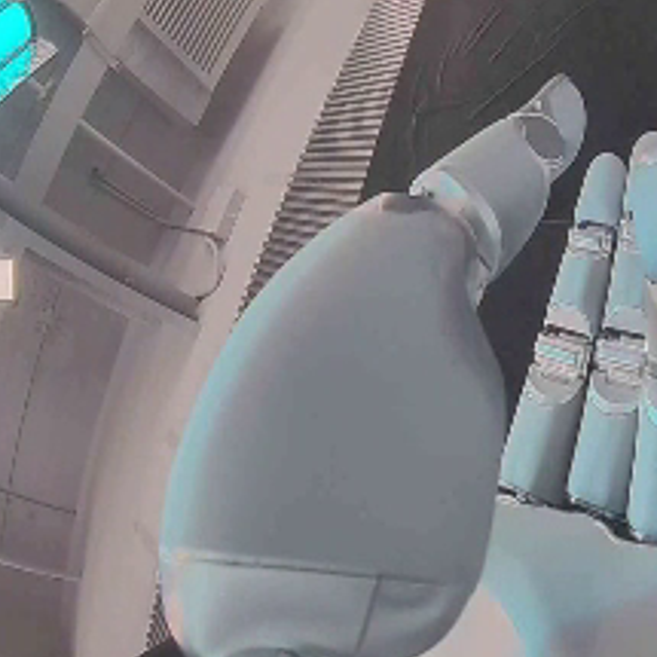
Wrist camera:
Quick check: how far is the spot at column 245, row 224 from the spot at column 126, row 322?
1: 199 centimetres
2: 95 centimetres
2: 95 centimetres
how far away is the spot at column 307, row 25 from the camera in this shot
1: 111 centimetres
2: 70 centimetres
3: 283 centimetres
4: 177 centimetres
4: 177 centimetres
How far back from the lens is the spot at column 200, row 279?
1: 172 centimetres
2: 305 centimetres
1: 172 centimetres
